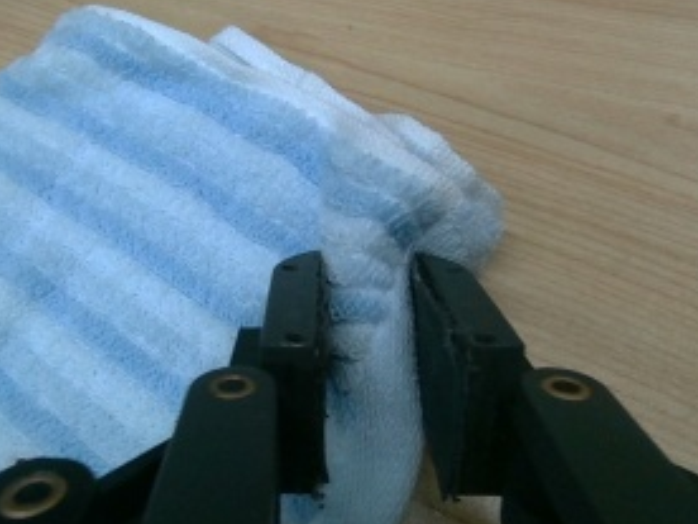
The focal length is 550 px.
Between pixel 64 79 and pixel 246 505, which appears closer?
pixel 246 505

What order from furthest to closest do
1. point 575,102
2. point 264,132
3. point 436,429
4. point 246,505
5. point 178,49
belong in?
point 575,102, point 178,49, point 264,132, point 436,429, point 246,505

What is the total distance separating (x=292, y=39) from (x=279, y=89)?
6.9cm

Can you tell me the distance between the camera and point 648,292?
115mm

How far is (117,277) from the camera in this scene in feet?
0.351

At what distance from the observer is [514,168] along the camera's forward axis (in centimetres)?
13.3

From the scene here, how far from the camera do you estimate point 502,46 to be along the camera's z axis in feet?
0.505

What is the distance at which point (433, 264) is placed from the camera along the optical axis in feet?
0.298

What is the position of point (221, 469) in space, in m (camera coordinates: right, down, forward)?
(-0.013, 0.020, 0.053)

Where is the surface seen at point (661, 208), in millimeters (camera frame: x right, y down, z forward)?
(69, -12, 125)

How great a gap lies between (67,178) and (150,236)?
1.09 inches

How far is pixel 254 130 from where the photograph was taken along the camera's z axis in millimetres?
99

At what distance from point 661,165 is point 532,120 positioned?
31 mm

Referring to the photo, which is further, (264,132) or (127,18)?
(127,18)

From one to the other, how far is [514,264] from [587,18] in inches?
3.31

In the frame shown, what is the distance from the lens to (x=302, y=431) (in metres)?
0.070

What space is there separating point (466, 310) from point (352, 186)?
0.094ft

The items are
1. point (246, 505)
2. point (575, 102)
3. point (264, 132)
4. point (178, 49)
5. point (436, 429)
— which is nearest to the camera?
point (246, 505)

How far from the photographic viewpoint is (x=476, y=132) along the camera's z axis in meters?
0.139

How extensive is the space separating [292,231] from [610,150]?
0.280 ft

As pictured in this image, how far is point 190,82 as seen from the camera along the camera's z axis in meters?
0.117

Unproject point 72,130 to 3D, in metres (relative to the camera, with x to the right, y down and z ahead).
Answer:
(-0.065, -0.031, 0.126)

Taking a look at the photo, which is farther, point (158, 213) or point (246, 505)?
point (158, 213)
